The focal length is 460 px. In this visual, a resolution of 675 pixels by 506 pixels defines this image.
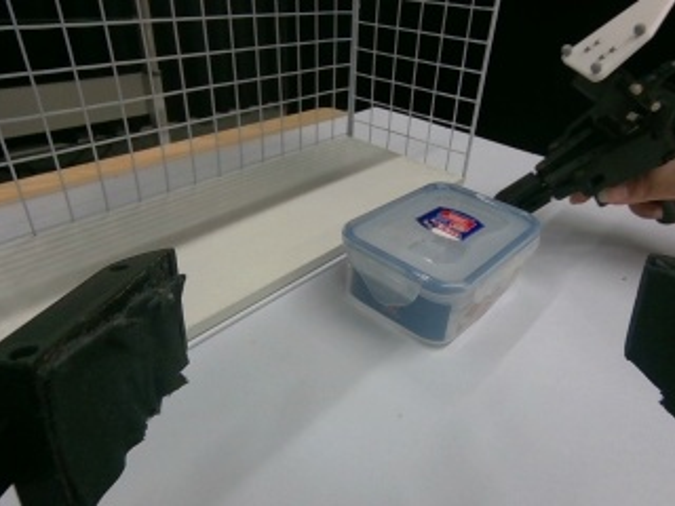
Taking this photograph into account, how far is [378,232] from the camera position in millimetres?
284

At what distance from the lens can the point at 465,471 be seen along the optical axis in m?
0.21

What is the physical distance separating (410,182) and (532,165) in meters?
0.19

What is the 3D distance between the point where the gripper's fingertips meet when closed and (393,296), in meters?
0.16

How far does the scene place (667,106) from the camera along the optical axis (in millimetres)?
285

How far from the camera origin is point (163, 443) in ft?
0.70

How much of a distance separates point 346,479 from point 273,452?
3.6 cm

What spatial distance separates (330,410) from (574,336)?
0.549ft

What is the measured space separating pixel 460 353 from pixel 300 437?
0.353 ft

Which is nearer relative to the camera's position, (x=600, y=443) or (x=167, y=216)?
(x=600, y=443)

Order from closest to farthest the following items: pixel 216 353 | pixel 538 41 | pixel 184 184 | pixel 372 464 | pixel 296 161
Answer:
pixel 372 464, pixel 216 353, pixel 184 184, pixel 296 161, pixel 538 41

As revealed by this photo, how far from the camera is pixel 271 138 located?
528mm

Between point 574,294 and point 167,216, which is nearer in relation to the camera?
point 574,294

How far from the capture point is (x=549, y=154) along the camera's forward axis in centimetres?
35.3

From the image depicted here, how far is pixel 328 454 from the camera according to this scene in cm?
21.3

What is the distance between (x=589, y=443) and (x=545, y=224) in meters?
0.24

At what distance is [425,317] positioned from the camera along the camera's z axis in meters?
0.26

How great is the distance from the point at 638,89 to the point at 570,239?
0.483 feet

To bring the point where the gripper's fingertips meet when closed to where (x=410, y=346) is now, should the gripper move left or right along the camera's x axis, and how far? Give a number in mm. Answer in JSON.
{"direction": "right", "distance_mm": 28}

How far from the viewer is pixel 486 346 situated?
0.902ft

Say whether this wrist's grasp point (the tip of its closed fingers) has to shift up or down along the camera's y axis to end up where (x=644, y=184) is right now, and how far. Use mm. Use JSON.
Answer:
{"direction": "up", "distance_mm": 57}

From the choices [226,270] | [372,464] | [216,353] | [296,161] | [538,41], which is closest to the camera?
[372,464]

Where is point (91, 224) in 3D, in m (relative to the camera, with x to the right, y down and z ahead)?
(-0.180, -0.021, 0.345)

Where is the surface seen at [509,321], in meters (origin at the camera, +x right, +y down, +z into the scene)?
(0.114, 0.045, 0.296)

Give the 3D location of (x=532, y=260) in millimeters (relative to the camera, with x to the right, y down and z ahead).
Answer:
(157, 6, 359)

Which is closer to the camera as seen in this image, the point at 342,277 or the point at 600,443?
the point at 600,443

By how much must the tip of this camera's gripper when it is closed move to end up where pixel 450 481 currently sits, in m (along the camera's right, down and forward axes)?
(0.035, 0.096, 0.090)
